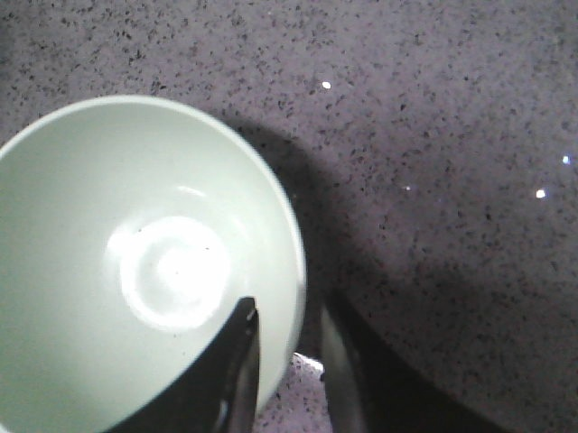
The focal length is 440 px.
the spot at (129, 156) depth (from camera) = 18.5 cm
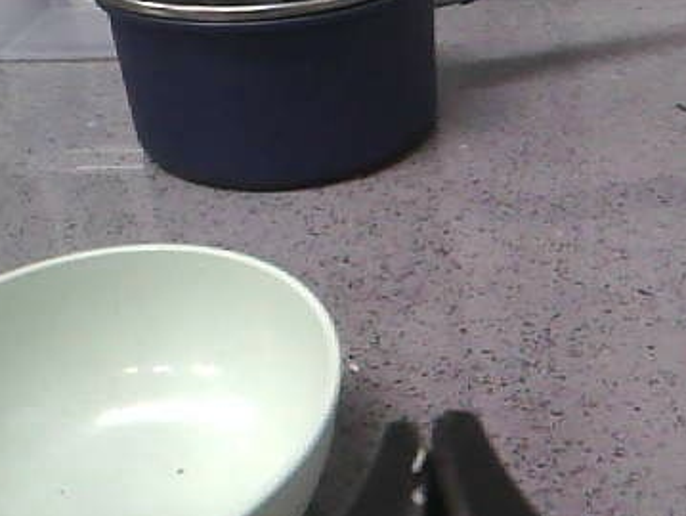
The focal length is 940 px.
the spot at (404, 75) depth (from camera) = 45.9 cm
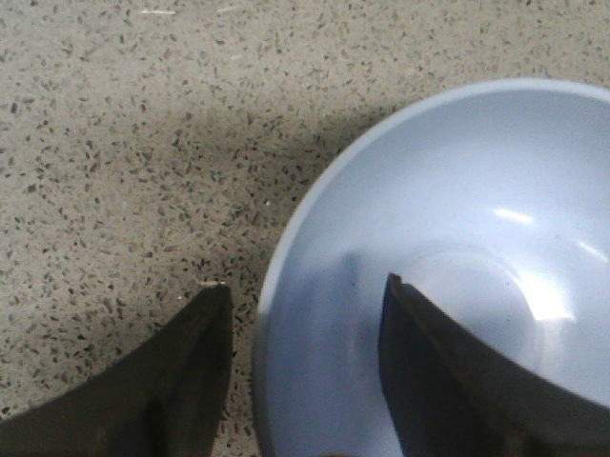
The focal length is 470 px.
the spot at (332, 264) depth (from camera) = 13.4 cm
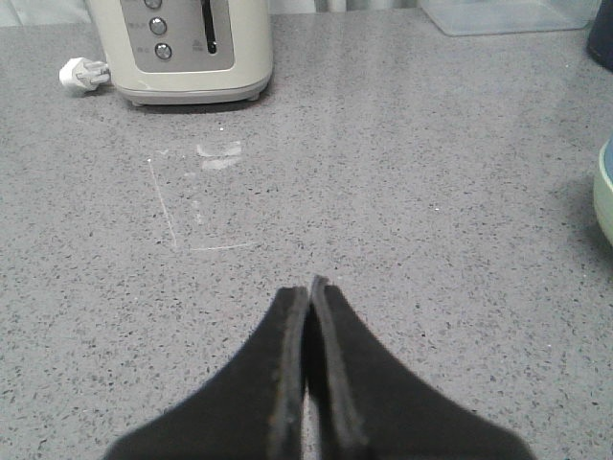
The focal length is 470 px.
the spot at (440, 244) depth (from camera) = 31.5 cm
